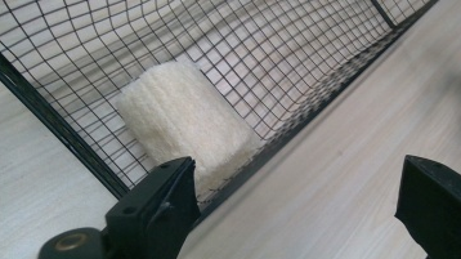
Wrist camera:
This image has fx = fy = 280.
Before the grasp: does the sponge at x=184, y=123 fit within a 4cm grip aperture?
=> No.
